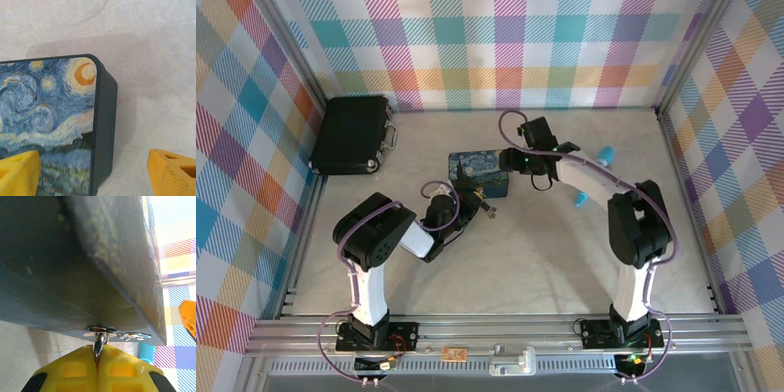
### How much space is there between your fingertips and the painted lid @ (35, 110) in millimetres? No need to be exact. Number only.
83

